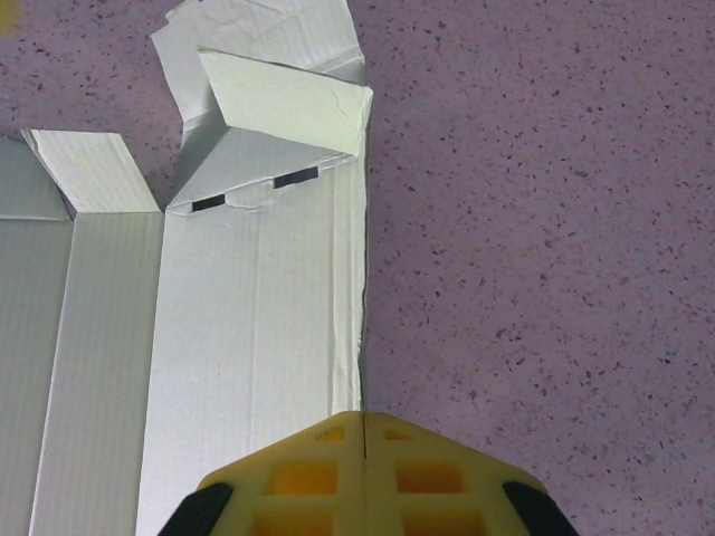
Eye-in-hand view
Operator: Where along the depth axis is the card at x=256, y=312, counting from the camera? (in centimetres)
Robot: approx. 15.3 cm
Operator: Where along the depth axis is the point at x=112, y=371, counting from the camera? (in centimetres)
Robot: approx. 17.4 cm
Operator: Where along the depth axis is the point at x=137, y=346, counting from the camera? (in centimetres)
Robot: approx. 17.6 cm
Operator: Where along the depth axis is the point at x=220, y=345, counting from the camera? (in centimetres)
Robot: approx. 15.9 cm
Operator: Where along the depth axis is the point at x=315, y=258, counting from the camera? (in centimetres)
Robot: approx. 14.4 cm
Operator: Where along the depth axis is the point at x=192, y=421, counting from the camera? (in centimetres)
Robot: approx. 16.0 cm
